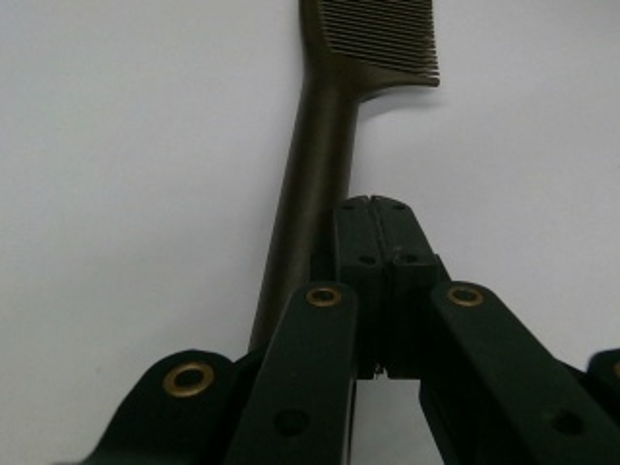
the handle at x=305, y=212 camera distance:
100mm.
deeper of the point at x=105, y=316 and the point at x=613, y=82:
The point at x=613, y=82.
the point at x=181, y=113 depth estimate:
144mm.
